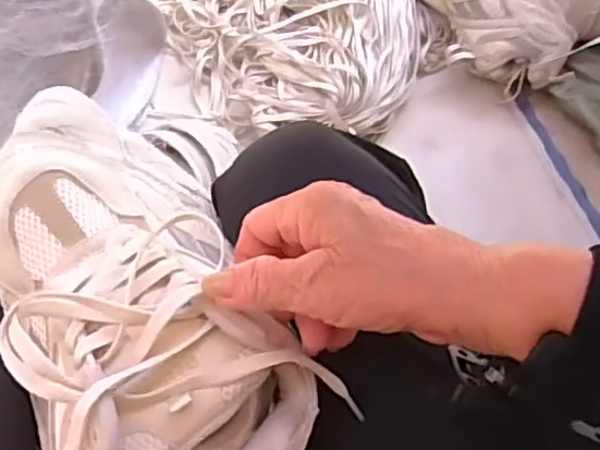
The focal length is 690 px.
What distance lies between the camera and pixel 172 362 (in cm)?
31.5

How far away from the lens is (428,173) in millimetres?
893

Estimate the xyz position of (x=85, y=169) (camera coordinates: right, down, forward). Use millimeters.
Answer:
(-122, -32, 381)

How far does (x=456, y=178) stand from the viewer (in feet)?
2.930

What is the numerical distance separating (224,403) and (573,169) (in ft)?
2.466

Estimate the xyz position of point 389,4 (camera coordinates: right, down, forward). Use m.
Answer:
(0.114, -0.285, 0.884)

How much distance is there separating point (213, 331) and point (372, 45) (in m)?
0.607

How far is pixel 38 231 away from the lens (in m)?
0.355

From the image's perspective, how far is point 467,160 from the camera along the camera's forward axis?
90.1cm

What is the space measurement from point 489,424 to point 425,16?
0.723 meters

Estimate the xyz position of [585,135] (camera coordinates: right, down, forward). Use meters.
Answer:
(0.374, -0.120, 0.937)

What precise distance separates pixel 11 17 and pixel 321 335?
50.4cm

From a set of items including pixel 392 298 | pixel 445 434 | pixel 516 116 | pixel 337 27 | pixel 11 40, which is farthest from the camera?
pixel 516 116

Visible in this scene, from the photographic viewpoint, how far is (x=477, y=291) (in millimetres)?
264

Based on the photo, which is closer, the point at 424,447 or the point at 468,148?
the point at 424,447

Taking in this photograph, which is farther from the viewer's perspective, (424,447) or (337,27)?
(337,27)

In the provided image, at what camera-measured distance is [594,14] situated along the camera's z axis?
88.8 centimetres

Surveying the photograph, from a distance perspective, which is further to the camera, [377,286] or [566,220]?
[566,220]

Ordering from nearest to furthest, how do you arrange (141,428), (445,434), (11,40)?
(141,428) < (445,434) < (11,40)

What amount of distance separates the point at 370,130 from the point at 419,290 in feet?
2.040

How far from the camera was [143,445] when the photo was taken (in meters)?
0.300

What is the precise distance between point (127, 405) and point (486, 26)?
2.394 ft

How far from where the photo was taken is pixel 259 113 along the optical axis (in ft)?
2.744
